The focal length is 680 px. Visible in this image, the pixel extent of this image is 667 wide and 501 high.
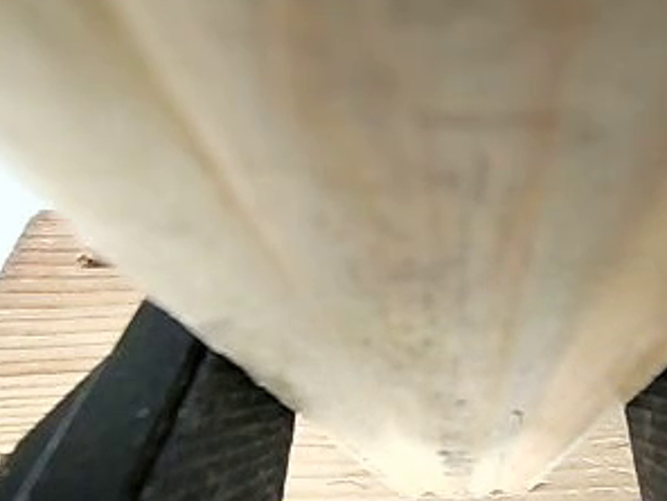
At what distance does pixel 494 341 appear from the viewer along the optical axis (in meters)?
0.062

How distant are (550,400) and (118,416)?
43 millimetres

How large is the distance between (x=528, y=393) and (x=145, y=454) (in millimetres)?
37

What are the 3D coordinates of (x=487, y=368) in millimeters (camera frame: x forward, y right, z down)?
(66, 15, 12)

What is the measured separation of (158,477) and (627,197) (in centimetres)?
4.5

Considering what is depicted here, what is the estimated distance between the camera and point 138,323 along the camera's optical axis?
72 mm

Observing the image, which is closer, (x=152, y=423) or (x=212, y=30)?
(x=212, y=30)

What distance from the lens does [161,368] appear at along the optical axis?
6.7 cm

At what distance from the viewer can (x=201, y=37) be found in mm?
40

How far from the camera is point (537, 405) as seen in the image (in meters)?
0.074

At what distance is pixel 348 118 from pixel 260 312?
0.084ft

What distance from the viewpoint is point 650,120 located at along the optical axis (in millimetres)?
40

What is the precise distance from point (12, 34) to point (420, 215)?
1.10 inches

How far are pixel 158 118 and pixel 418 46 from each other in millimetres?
18

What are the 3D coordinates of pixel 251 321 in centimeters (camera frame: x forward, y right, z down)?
(6.5, -0.7, 0.6)

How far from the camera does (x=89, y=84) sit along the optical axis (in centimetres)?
4.5

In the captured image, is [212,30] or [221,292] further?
[221,292]

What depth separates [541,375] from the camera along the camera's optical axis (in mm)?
68

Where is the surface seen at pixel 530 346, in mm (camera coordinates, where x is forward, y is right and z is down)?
(63, 19, 9)

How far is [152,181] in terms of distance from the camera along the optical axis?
5.1 centimetres

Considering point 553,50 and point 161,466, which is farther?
point 161,466
